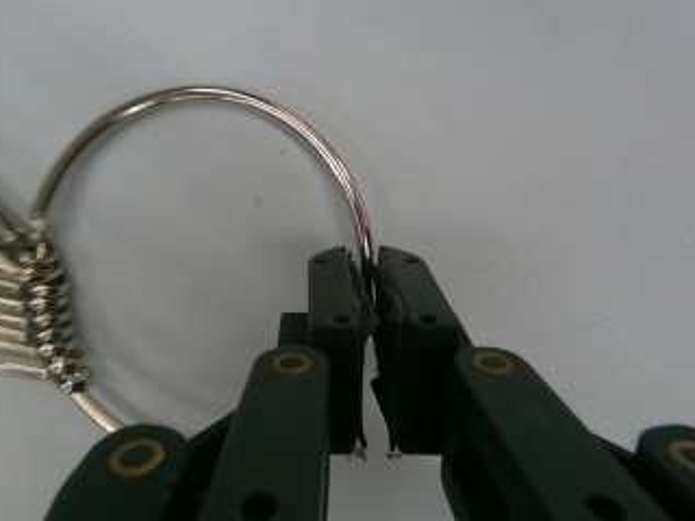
So how far away from us is the point at [600, 111] in this picture?
(A) 5.4cm
(B) 11.3cm
(C) 7.8cm
(D) 3.8cm

B

closer one? the point at [276, 383] / the point at [161, 389]
(A) the point at [276, 383]
(B) the point at [161, 389]

A

need distance the point at [531, 281] to the point at [413, 59]
(A) 6.1cm
(B) 9.1cm
(C) 13.6cm

A

How far off is the point at [678, 287] from whoever took this picture?
(A) 18.6cm
(B) 12.1cm
(C) 43.5cm
(D) 28.4cm

B

From where this photo was taken, how far away is the point at [531, 281]?
(A) 12.1cm
(B) 22.0cm

A

Compute the depth of the point at [18, 155] in camera coordinates.
(A) 6.1cm
(B) 21.4cm
(C) 11.5cm

C

What's the length of the vector from the point at [161, 389] to the point at [18, 155]?
(A) 11.9cm
(B) 7.1cm
(C) 4.3cm

B

How much distance separates the camera from the point at [413, 59]?
(A) 11.0cm
(B) 5.3cm
(C) 7.7cm

A

